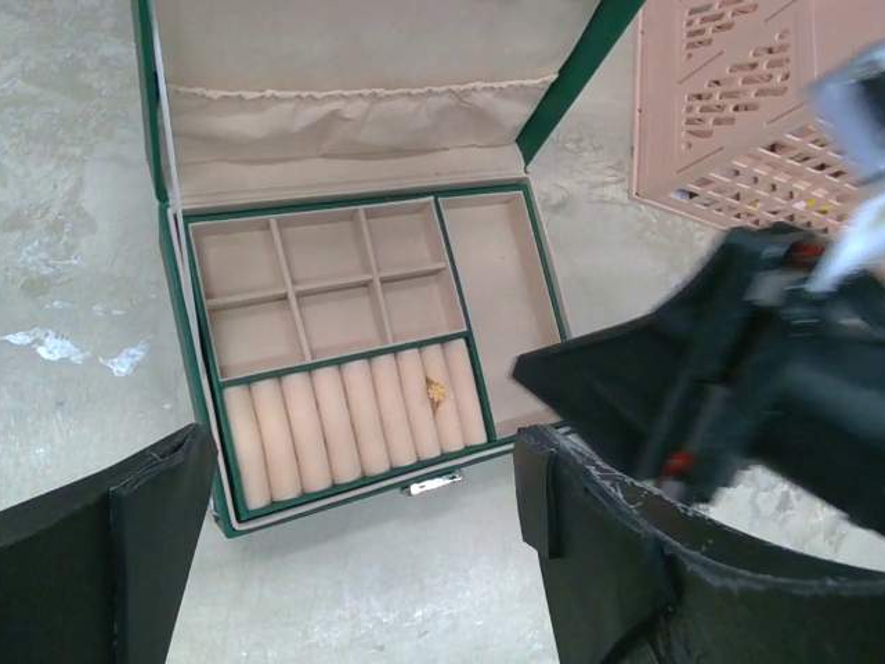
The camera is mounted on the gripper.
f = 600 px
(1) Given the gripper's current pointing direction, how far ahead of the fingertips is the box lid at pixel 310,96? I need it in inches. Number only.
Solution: 7.7
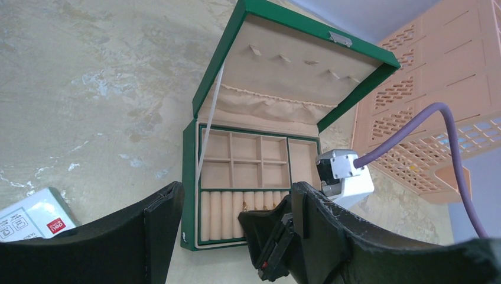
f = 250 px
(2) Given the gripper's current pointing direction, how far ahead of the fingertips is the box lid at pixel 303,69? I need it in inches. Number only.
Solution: 8.3
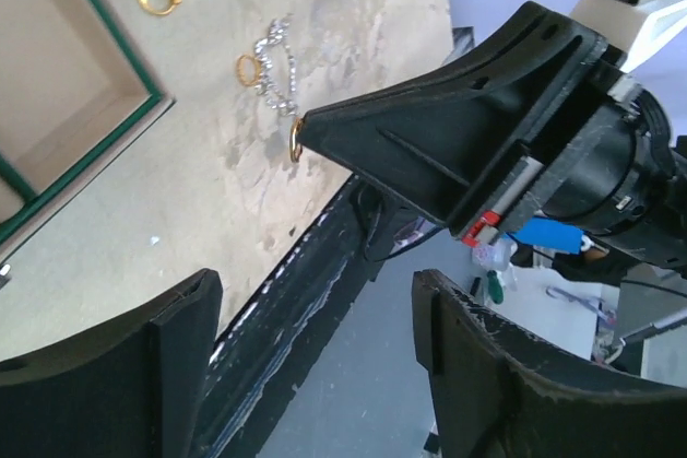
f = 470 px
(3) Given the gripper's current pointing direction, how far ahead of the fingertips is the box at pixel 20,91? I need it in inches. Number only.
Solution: 2.7
